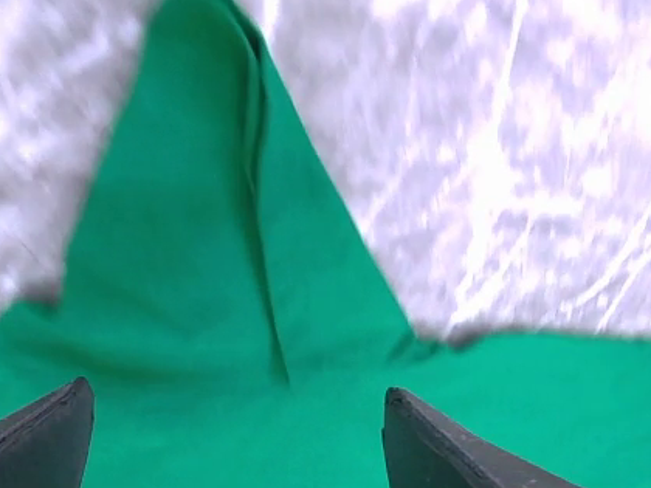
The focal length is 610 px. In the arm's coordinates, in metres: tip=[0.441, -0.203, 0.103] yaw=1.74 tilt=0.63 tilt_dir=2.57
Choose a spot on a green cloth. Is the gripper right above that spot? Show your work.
Green cloth: at (233, 323)
Spot straight below the gripper: (143, 288)
Gap right in the image ≈ 0.034 m
Gap up in the image ≈ -0.020 m
Image right, in the arm's axes = (cos(yaw), sin(yaw)) = (cos(1.74), sin(1.74)) = (-0.168, 0.986)
Image up, in the arm's axes = (-sin(yaw), cos(yaw)) = (-0.986, -0.168)
Move = gap right × image right + gap up × image up = 0.034 × (-0.168, 0.986) + (-0.020) × (-0.986, -0.168) = (0.014, 0.037) m
New position = tip + move = (0.441, -0.203) + (0.014, 0.037) = (0.455, -0.166) m
Length of the move = √(0.014² + 0.037²) = 0.040 m
Lined up (within 0.02 m)? 0.040 ≥ 0.02, so no
